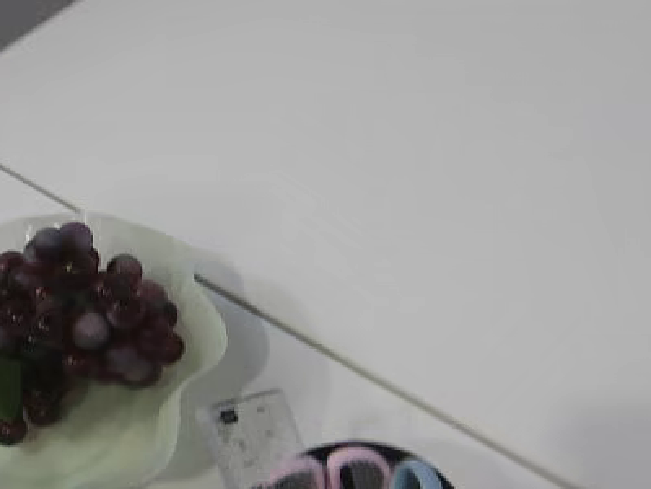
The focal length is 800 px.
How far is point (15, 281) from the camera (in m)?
0.405
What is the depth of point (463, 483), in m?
0.382
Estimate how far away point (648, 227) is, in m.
0.451
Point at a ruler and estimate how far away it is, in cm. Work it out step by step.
Pixel: (249, 432)
Endpoints: (215, 460), (295, 428)
Apparent size = √((295 - 215)² + (460 - 428)²) = 86 px
True size ≈ 2.9 cm
Depth = focal length · true size / apparent size = 800 · 2.9 / 86 = 27.0 cm
